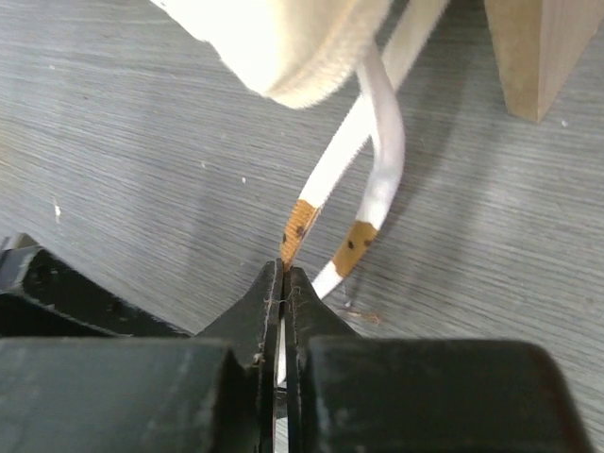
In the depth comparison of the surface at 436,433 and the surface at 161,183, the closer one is the surface at 436,433.
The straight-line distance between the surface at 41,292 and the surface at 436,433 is 14.6cm.
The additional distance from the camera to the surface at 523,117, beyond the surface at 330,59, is 8.1cm.
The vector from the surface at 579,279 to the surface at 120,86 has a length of 30.9cm.
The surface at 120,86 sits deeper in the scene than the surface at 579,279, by 13.9cm.
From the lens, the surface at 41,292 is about 13.7cm away.
